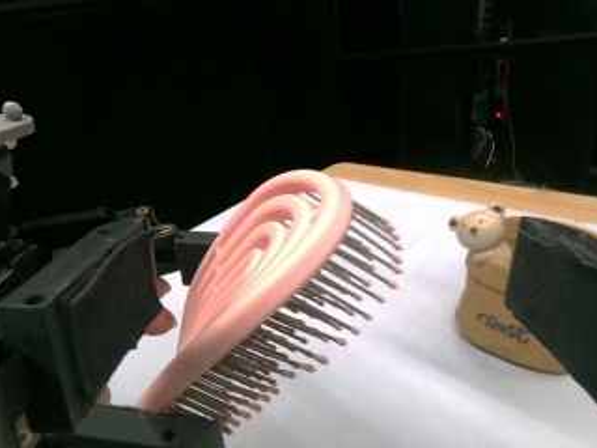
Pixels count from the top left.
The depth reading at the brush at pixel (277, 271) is nine centimetres.
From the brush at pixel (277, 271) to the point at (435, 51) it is one hundred twenty-six centimetres.
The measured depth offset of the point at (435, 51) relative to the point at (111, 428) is one hundred seven centimetres.
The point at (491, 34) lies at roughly one hundred eighty-two centimetres from the camera.
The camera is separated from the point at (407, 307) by thirty-four centimetres.
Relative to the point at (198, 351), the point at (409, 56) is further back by one hundred fourteen centimetres.
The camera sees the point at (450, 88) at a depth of one hundred fifty-nine centimetres.
